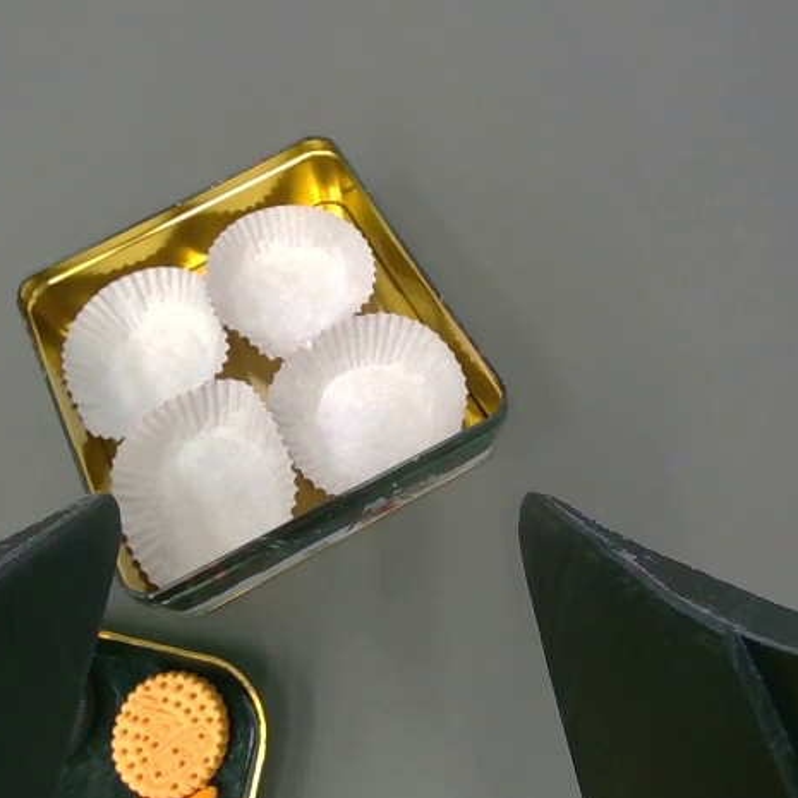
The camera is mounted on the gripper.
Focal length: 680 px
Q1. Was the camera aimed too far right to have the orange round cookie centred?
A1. yes

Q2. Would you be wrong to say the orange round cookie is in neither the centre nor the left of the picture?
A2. yes

